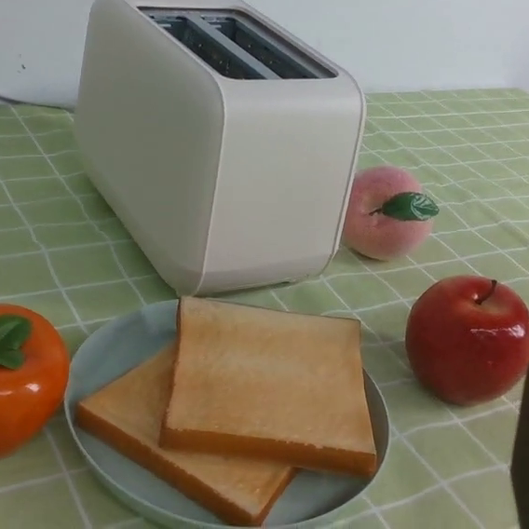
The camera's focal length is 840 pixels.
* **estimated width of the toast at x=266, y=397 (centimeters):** 10.9
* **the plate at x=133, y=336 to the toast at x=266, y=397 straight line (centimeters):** 10.2
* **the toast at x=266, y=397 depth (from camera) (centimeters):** 46.1
